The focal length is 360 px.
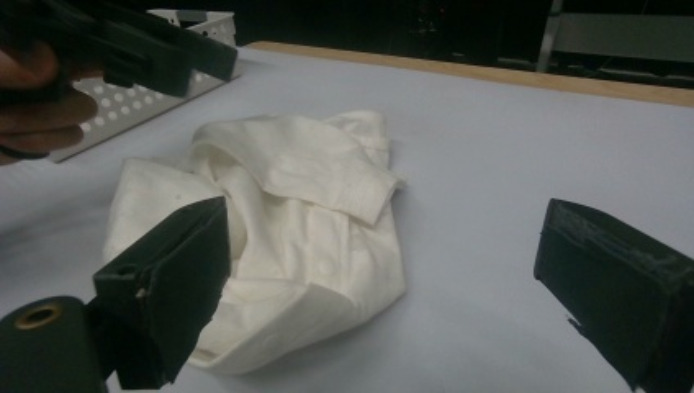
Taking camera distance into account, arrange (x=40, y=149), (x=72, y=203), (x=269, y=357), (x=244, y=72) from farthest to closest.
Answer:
1. (x=244, y=72)
2. (x=72, y=203)
3. (x=40, y=149)
4. (x=269, y=357)

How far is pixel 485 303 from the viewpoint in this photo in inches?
7.47

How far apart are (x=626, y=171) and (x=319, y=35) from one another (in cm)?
122.4

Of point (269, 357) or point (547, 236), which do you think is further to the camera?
point (269, 357)

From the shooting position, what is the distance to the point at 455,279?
0.667 ft

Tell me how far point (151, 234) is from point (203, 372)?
13.6cm

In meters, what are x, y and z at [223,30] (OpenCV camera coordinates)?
(-0.163, -0.223, 0.472)

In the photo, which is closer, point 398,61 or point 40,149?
point 40,149

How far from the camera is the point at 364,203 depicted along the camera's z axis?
0.223m

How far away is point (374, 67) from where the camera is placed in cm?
49.1

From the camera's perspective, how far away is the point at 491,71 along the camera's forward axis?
0.496 m

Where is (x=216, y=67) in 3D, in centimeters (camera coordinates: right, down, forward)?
(-7.1, -7.2, 19.6)

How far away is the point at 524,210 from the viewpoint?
0.789 feet

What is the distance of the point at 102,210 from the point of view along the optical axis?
296 mm

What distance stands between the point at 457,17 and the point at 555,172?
67.46 inches

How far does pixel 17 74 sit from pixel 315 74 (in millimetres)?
355

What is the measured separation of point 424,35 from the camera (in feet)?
5.978

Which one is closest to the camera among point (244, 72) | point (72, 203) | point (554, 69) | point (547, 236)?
point (547, 236)

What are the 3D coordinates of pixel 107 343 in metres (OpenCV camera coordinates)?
(-0.041, 0.025, 0.060)

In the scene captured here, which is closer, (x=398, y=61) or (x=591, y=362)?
(x=591, y=362)

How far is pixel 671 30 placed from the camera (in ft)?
4.161

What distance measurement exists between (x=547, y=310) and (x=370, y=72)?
0.377 m

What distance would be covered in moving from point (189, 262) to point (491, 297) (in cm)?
16.9
